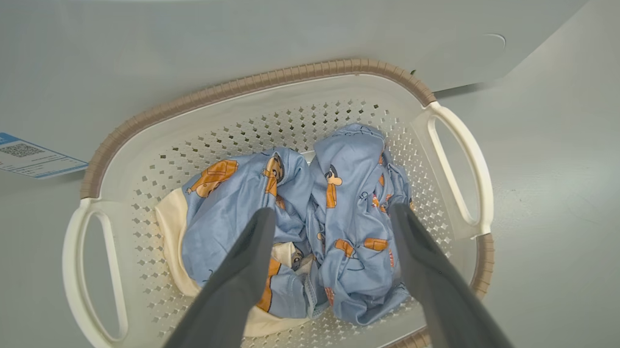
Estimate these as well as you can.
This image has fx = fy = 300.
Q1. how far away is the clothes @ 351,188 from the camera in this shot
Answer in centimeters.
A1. Approximately 27.8 centimeters.

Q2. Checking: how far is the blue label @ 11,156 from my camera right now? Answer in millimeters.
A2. Around 274 millimeters.

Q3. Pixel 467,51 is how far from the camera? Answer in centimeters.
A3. Roughly 28.6 centimeters.

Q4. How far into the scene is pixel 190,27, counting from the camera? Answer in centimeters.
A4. The camera is 18.0 centimeters from pixel 190,27.

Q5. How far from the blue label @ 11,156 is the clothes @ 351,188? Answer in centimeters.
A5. Close to 31.3 centimeters.

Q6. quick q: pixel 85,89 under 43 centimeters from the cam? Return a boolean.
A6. True

